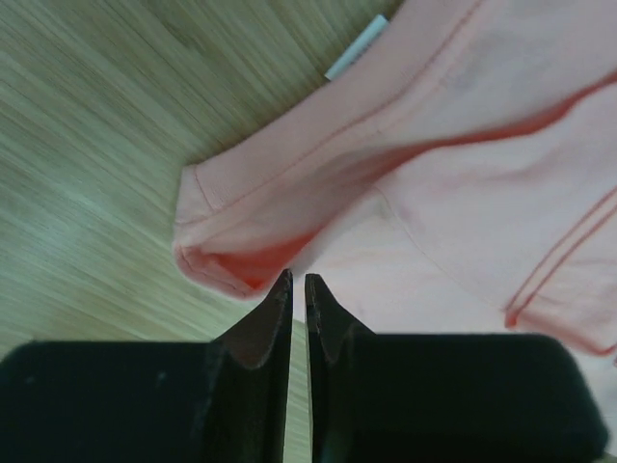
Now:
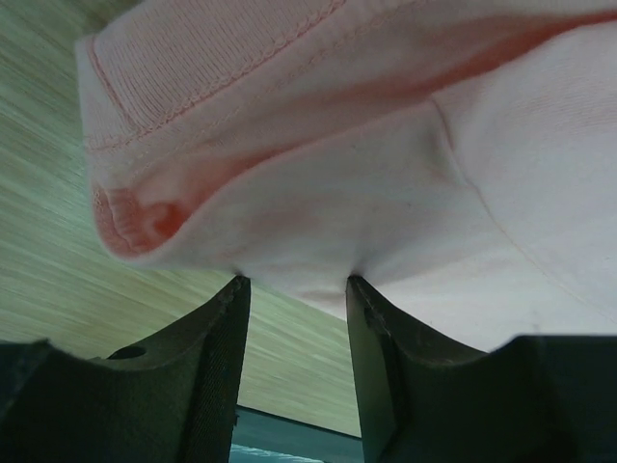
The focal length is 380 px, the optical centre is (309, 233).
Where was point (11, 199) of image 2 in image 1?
[3, 225]
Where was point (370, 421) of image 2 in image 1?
on the gripper
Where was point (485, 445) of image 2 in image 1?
on the gripper
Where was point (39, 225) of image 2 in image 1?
[20, 246]
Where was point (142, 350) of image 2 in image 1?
on the gripper
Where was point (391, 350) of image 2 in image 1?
on the gripper
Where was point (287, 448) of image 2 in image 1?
out of view
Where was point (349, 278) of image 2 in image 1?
on the gripper
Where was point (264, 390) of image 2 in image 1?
hidden
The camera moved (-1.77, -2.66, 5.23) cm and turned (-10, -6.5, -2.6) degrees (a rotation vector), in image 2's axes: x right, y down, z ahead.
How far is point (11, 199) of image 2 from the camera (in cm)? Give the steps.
Match in image 1: (3, 225)
Lens distortion: small
Corrected for the turn = (3, 225) rotated by (10, 6.5, 2.6) degrees = (65, 149)
Disparity in x = 65 - 11 = 54 px
Pixels from centre = 65 - 309 = -244 px
Depth = (focal length · move right - pixels from centre · move ahead) / disparity = (380 · (-1.77) - (-244) · 5.23) / 54 = (-672.6 - (-1276.12)) / 54 = 603.52 / 54 = 11.2 cm
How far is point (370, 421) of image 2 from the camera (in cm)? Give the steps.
Match in image 1: it moves with the camera, so can't triangulate
Depth ≈ 9.8 cm
